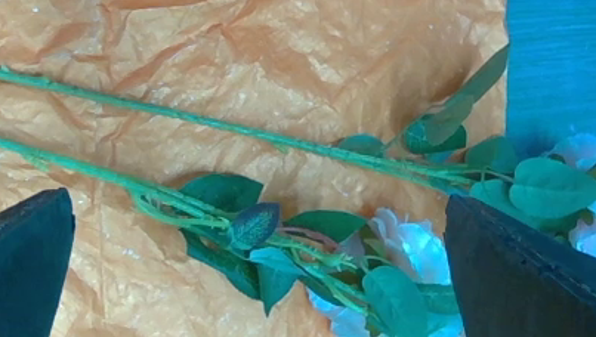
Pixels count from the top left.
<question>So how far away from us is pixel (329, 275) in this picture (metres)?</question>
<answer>About 0.332 metres</answer>
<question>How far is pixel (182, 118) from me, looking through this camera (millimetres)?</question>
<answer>About 311 millimetres</answer>
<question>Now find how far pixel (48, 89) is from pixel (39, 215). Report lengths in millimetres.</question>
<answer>About 178 millimetres</answer>
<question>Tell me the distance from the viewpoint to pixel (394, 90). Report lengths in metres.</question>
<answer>About 0.372 metres</answer>
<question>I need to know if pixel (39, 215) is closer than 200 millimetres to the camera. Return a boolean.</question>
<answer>True</answer>
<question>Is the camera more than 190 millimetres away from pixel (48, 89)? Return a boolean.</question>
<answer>True</answer>
